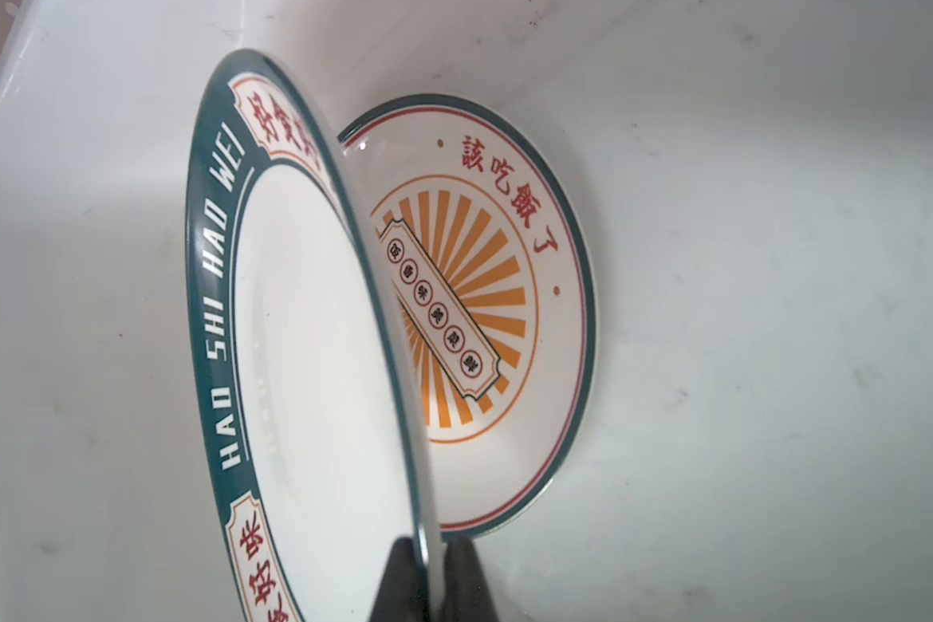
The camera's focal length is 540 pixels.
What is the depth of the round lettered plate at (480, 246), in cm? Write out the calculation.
True size ~ 15.9 cm
Edges: (436, 95), (540, 491)
Size in the image = sqrt((540 - 436)**2 + (491 - 95)**2) = 409 px
Depth = focal length * true size / size in the image = 540 * 15.9 / 409 = 21.0 cm
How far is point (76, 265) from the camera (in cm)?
23.0
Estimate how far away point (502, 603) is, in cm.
22.2
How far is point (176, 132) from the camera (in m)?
0.231
